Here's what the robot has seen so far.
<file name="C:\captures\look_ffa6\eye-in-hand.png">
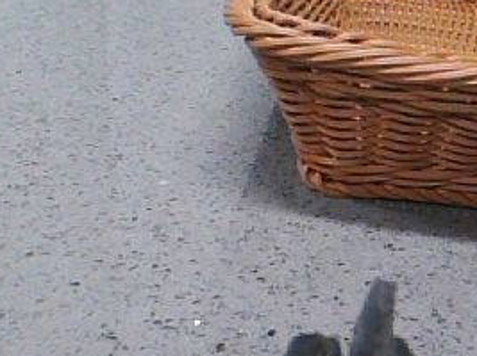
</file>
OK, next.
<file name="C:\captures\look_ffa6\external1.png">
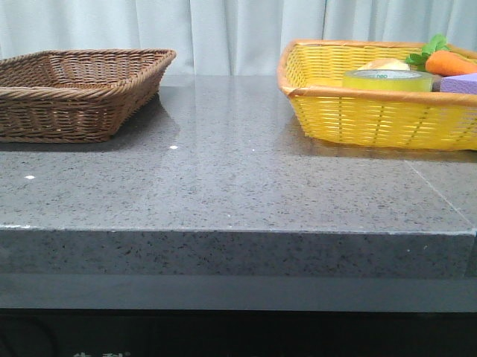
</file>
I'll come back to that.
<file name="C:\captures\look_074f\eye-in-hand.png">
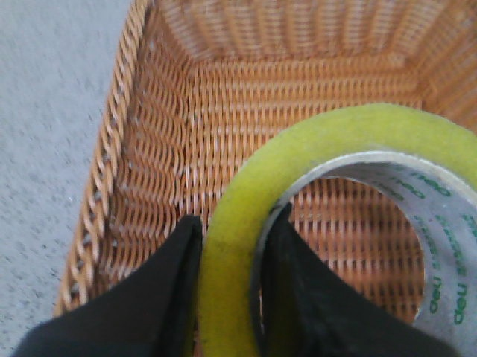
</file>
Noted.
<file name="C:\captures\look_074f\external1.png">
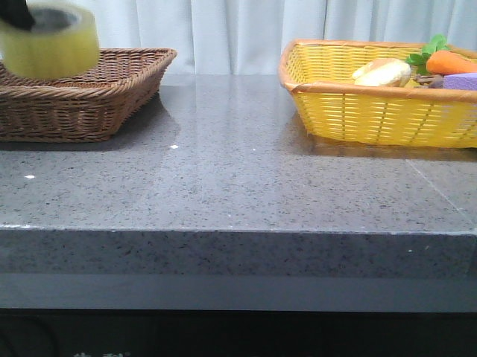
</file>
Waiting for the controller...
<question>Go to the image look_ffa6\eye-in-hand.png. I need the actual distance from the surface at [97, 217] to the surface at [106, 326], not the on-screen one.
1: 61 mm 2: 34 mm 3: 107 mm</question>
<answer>1</answer>
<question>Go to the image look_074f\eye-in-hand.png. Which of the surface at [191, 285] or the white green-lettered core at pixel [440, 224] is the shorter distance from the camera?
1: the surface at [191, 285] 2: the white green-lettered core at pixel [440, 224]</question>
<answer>1</answer>
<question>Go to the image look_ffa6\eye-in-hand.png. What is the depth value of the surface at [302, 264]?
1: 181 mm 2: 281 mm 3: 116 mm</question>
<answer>2</answer>
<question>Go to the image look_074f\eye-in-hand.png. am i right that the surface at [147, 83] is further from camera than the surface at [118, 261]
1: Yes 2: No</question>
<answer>1</answer>
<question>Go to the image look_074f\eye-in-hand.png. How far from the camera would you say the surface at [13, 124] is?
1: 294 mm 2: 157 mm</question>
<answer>1</answer>
